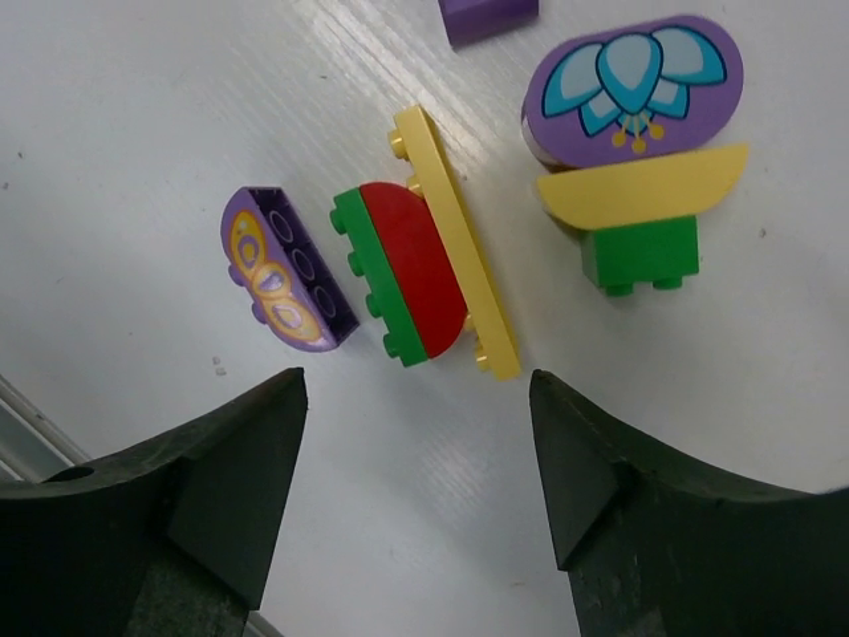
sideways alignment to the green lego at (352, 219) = left 2 centimetres
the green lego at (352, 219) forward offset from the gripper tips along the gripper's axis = 5 centimetres
